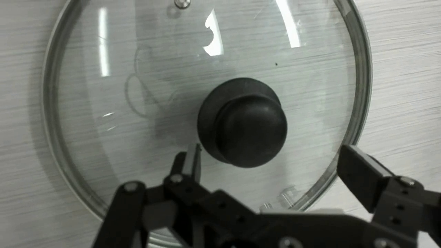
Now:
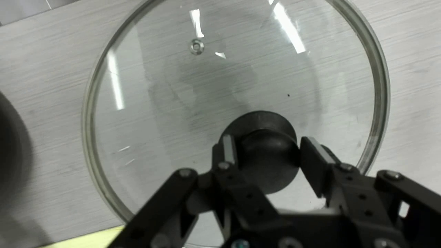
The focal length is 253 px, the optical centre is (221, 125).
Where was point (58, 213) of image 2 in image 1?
out of view
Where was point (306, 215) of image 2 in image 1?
on the gripper
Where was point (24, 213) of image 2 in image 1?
out of view
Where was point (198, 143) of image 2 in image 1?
hidden
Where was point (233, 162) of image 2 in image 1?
on the gripper
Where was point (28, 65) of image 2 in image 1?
out of view
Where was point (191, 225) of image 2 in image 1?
on the gripper
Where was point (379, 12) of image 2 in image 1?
[414, 38]
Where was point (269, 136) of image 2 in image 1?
moved
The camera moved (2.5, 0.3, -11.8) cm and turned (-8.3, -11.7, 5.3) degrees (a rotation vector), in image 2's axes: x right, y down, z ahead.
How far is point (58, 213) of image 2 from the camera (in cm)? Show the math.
In image 1: out of view, so can't triangulate
Depth by eye ≈ 37.5 cm
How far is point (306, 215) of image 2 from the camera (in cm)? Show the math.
In image 1: it moves with the camera, so can't triangulate
Depth by eye ≈ 9.6 cm
